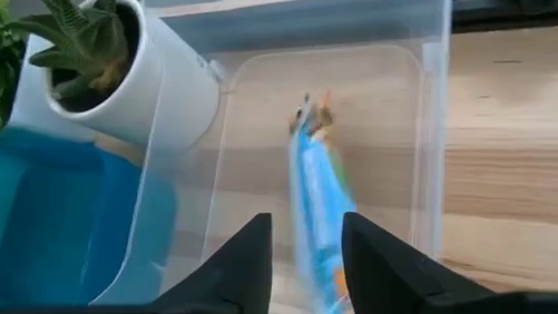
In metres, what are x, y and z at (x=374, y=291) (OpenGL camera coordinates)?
(0.020, -0.029, -0.076)

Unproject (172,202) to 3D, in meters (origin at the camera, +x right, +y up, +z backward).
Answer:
(-0.067, -0.028, -0.225)

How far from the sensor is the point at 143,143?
0.214m

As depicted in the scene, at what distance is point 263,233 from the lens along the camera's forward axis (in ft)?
0.285

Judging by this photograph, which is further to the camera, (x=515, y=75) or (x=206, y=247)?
(x=206, y=247)

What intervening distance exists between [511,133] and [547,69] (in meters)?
0.035

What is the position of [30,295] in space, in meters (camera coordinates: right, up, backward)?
(-0.186, -0.104, -0.262)

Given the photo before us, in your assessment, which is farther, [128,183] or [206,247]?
[206,247]

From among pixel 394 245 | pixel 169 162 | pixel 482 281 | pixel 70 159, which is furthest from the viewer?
pixel 70 159

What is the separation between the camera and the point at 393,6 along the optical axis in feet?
0.628

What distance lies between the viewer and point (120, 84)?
18.7 centimetres

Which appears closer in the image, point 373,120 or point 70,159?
point 373,120

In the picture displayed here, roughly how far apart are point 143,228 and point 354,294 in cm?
13.4

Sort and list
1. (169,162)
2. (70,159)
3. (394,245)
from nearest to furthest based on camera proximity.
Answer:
1. (394,245)
2. (169,162)
3. (70,159)

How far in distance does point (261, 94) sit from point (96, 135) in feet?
0.456

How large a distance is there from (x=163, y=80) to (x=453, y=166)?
0.153m

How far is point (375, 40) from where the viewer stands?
0.208m

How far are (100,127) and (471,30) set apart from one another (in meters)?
0.199

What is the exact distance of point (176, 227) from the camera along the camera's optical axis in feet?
0.754

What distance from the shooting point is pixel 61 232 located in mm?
268

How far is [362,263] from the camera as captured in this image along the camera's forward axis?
0.272 ft

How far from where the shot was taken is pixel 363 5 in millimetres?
194

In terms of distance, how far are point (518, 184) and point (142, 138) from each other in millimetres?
195
